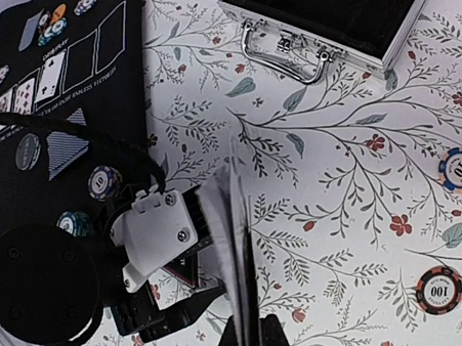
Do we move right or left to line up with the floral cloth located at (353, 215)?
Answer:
right
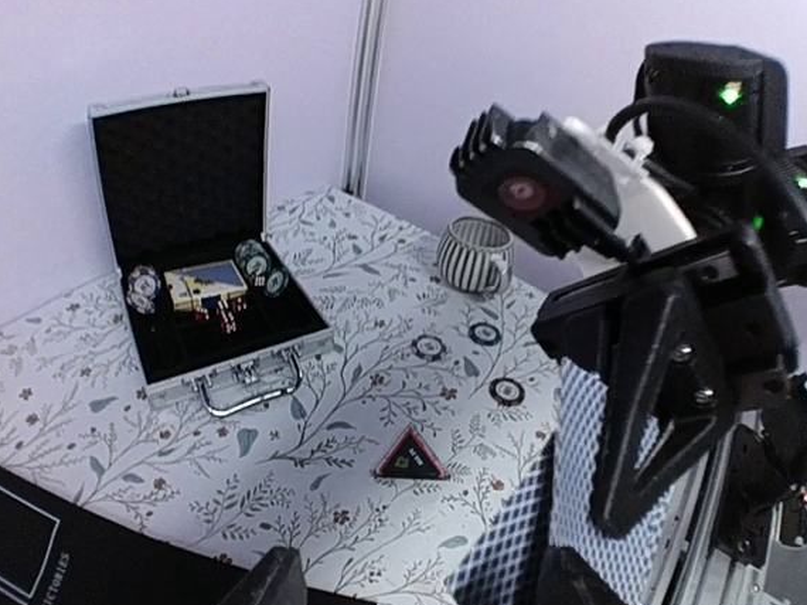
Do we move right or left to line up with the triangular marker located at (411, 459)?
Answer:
left
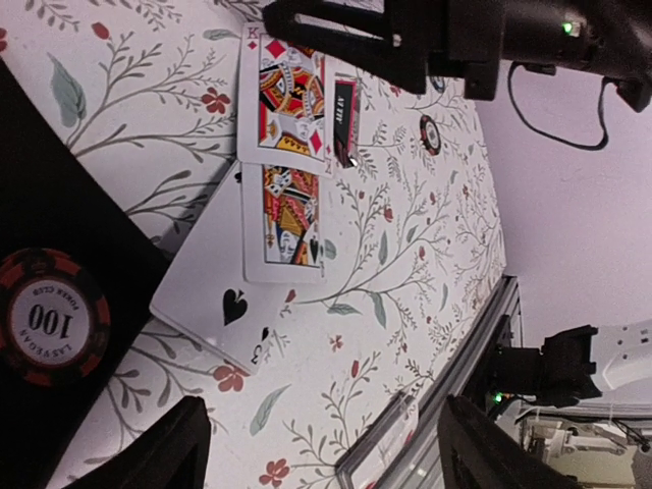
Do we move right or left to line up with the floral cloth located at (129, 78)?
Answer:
left
